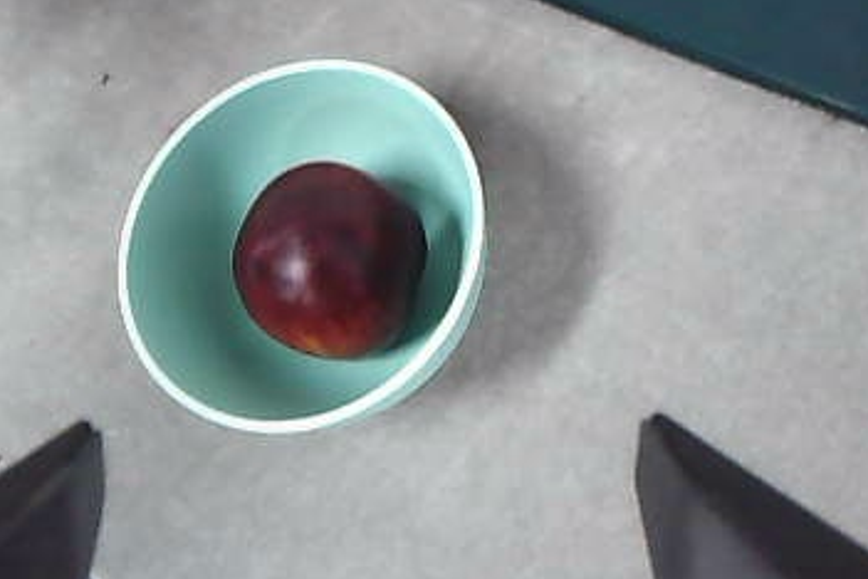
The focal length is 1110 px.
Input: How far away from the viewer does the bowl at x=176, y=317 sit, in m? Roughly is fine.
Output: 0.37 meters
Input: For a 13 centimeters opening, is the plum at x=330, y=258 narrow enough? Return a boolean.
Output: True
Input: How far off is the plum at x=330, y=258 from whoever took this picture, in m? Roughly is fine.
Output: 0.33 meters
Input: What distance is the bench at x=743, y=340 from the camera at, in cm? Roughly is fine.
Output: 34 centimeters
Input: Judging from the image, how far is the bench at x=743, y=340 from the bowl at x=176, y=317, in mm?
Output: 179 millimeters
